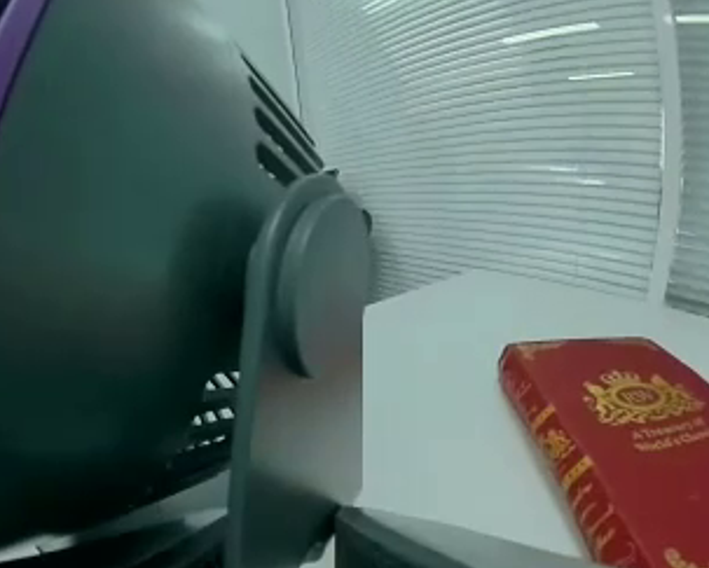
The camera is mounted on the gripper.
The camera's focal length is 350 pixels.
- the surface at x=614, y=284/the surface at x=607, y=435 closer to camera: the surface at x=607, y=435
- the surface at x=438, y=97 to the surface at x=604, y=255 depth separation: 207 millimetres
- Euclidean the surface at x=614, y=284–the surface at x=494, y=232: 287 millimetres
- camera range to the surface at x=494, y=232: 838 millimetres
- the surface at x=391, y=370 z-depth: 411 millimetres
- the surface at x=602, y=333 depth (from camera): 475 millimetres
- the surface at x=438, y=97 distance from the surface at x=607, y=435: 865 millimetres
